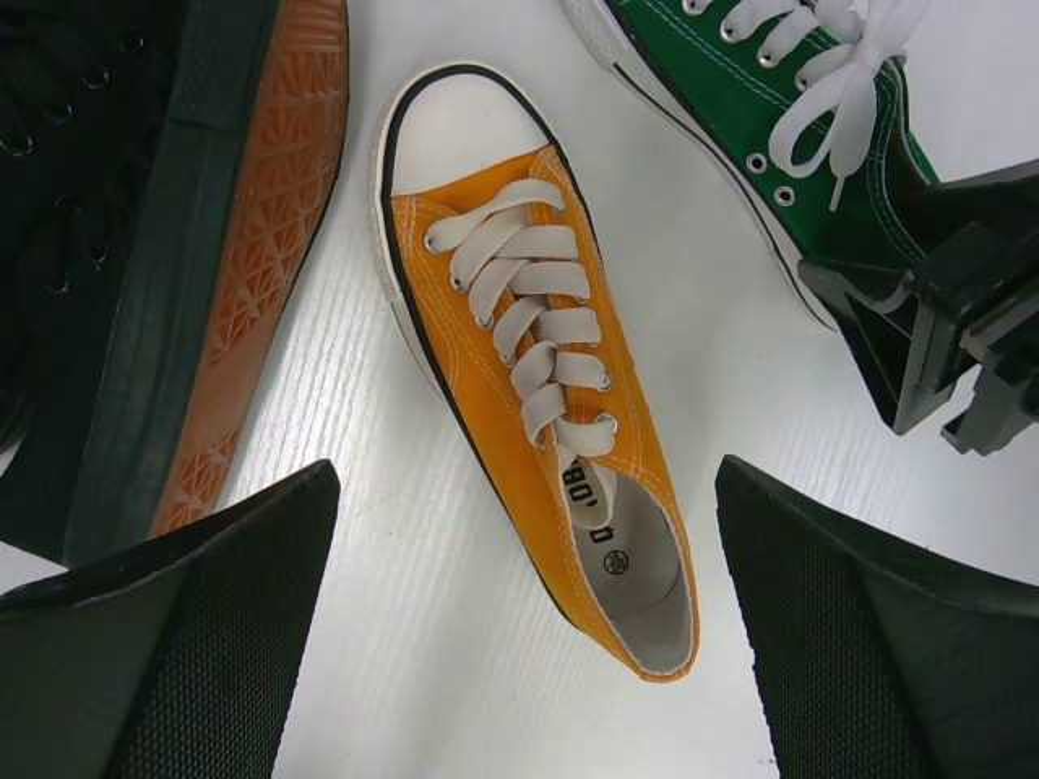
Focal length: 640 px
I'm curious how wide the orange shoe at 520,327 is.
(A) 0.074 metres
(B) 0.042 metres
A
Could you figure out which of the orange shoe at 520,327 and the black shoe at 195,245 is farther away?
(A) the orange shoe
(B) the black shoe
A
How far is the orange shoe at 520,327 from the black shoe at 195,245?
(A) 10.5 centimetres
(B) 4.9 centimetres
A
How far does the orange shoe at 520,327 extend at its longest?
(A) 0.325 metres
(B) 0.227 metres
B
